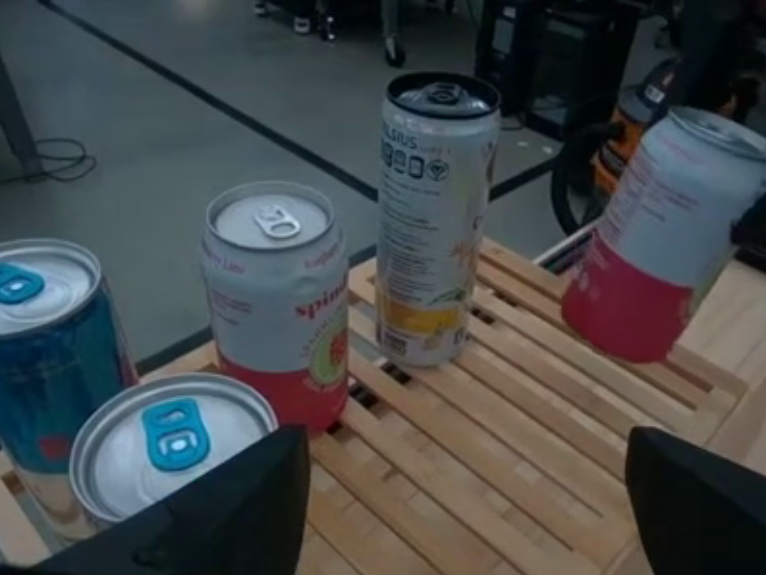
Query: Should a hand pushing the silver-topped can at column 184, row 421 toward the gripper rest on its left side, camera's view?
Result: Yes.
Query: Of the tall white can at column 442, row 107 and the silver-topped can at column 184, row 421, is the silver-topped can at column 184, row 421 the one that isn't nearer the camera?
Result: No.
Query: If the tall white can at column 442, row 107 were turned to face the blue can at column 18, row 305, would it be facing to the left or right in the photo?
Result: Left.
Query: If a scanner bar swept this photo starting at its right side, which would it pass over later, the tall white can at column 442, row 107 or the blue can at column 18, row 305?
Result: The blue can.
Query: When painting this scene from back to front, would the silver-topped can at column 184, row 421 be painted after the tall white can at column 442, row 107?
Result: Yes.
